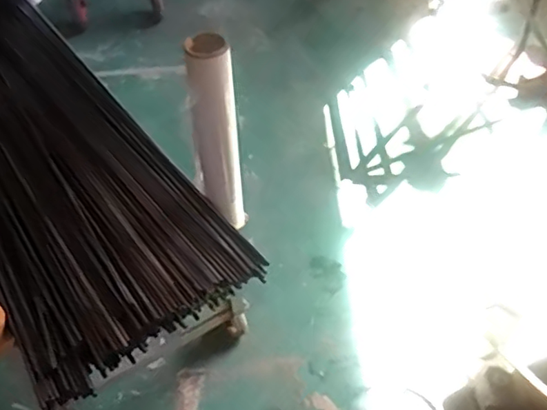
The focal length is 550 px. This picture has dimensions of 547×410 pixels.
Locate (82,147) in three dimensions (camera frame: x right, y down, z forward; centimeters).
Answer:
(-53.6, -16.3, 150.2)

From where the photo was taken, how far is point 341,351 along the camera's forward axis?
5.880ft

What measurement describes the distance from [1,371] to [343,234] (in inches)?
51.72

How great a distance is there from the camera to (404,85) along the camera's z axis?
9.320 feet

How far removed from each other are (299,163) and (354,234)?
1.284ft

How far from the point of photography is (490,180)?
241.6cm

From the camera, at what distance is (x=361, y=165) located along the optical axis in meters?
2.369

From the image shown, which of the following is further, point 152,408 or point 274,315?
point 274,315

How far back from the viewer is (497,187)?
239.7cm

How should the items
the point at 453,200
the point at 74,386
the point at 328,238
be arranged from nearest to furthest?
the point at 74,386 → the point at 328,238 → the point at 453,200

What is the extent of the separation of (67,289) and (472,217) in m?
1.694

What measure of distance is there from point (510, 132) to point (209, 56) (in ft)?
6.398

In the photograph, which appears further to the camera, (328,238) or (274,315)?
(328,238)

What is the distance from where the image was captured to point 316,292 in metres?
1.924

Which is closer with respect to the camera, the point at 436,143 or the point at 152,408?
the point at 152,408

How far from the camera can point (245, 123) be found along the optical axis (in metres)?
2.599

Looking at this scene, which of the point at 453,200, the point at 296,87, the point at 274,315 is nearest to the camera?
the point at 274,315

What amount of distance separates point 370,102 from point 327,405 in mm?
1579

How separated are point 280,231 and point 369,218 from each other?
1.310 ft

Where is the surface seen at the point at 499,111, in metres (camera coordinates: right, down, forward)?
(1.056, -0.443, 2.641)

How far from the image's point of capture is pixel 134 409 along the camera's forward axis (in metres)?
1.636

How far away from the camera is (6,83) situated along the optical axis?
1.514 meters

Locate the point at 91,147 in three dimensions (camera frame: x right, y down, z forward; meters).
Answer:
(-0.506, -0.159, 1.489)
